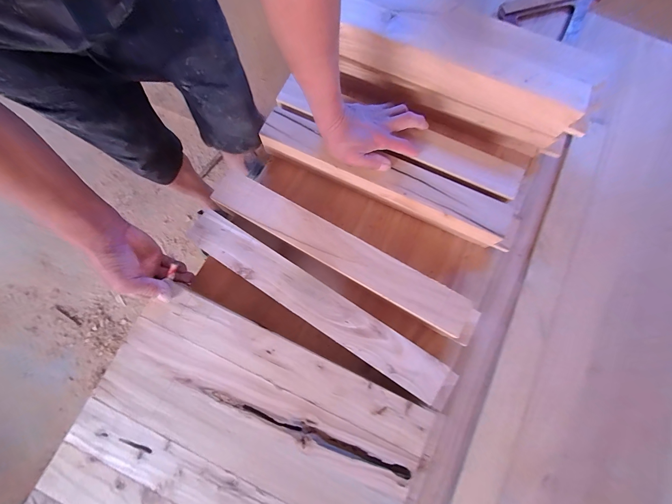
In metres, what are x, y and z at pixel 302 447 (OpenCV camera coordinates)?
(-0.044, 0.257, 0.375)

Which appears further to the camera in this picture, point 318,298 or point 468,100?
point 468,100

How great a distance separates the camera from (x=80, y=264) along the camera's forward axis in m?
1.07

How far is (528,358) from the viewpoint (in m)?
0.46

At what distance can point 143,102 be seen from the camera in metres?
0.63

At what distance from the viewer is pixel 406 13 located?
46.7cm

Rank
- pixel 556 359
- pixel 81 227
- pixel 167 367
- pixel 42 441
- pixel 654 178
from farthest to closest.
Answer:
pixel 42 441, pixel 654 178, pixel 556 359, pixel 167 367, pixel 81 227

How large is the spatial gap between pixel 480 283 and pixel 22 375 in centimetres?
145.7

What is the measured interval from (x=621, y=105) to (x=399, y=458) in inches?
34.48

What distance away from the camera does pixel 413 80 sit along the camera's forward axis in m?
0.50

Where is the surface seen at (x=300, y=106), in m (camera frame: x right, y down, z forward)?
(-0.063, -0.256, 0.502)

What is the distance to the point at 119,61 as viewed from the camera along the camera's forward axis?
1.521 ft

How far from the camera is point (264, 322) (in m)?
0.45

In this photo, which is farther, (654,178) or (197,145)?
(197,145)

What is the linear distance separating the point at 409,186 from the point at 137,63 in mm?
499

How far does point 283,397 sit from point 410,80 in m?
0.55

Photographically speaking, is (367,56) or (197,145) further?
(197,145)

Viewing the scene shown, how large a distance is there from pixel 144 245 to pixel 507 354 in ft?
1.92

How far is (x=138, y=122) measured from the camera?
60.4cm

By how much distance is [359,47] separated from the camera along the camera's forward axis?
494 millimetres

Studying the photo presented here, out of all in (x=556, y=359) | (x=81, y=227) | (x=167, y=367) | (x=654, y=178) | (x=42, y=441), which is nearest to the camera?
(x=81, y=227)

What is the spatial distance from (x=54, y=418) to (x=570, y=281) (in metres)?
1.49

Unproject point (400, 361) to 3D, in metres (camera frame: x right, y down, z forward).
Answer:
(0.091, 0.154, 0.401)
